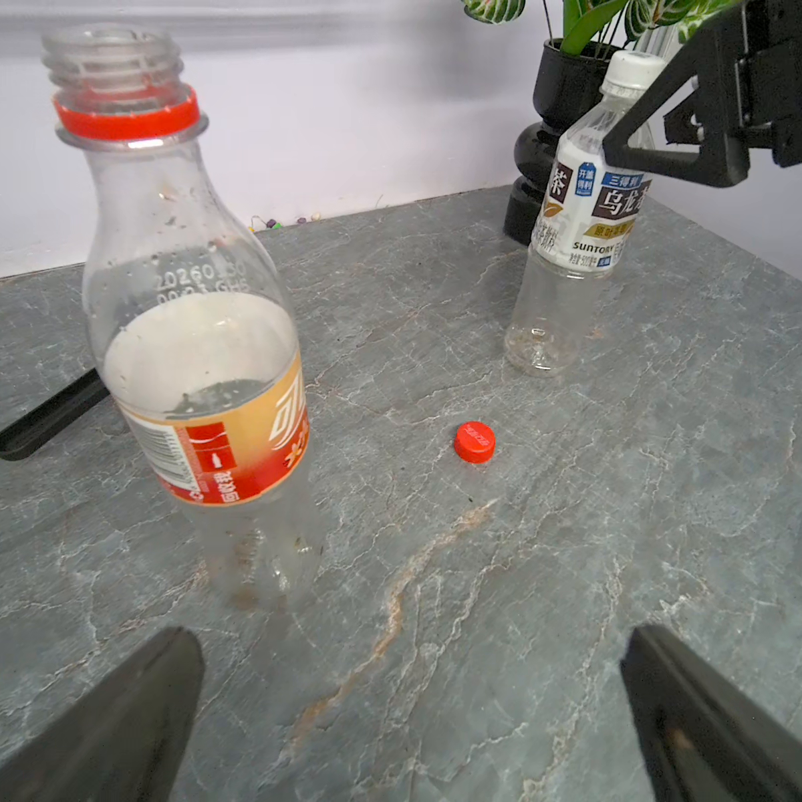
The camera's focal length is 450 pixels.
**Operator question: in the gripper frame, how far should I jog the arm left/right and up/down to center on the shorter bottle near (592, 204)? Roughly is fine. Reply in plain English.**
The gripper should go 12 centimeters right and 6 centimeters up.

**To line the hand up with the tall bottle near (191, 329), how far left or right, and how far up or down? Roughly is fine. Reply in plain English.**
Approximately 6 centimeters left and 5 centimeters up.

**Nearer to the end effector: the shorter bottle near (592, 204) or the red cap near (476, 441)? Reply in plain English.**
Nearer: the red cap

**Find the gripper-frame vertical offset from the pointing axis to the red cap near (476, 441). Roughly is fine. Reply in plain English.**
The up/down offset of the red cap near (476, 441) from the tool axis, in gripper coordinates, is 9 centimeters down.

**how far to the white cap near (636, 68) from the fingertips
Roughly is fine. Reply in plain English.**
The gap is 31 centimeters.

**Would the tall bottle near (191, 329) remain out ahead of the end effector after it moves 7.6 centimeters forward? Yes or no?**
no

